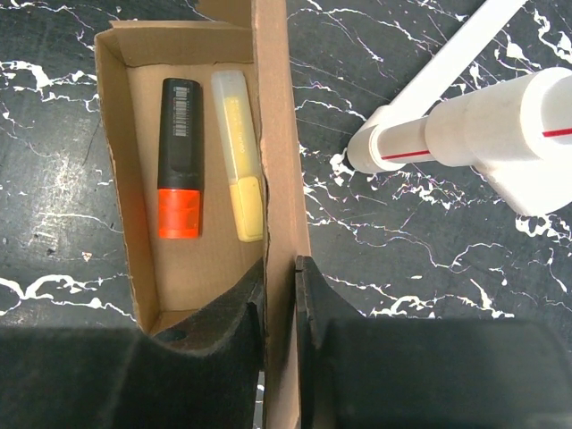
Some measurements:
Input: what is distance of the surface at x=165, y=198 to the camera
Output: 25.4 cm
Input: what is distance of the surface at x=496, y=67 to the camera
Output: 33.5 cm
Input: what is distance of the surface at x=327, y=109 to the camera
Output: 29.8 cm
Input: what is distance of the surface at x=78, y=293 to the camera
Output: 26.0 cm
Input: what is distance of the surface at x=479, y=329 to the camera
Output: 3.3 cm
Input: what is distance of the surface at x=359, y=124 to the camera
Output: 30.5 cm
